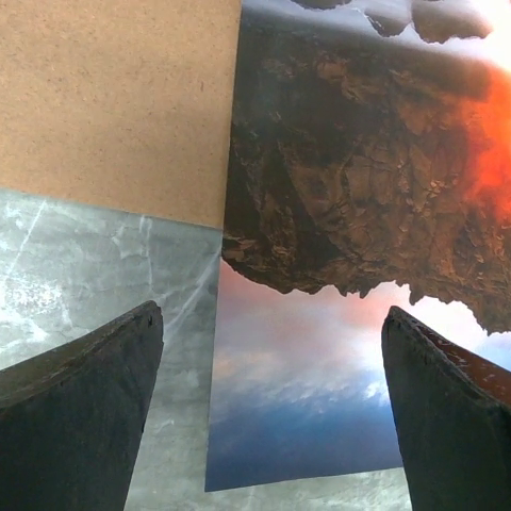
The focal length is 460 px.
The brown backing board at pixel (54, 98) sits 10.6 centimeters from the gripper's fingertips.
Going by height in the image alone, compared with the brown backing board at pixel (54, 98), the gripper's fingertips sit lower.
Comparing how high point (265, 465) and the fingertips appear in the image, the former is lower.
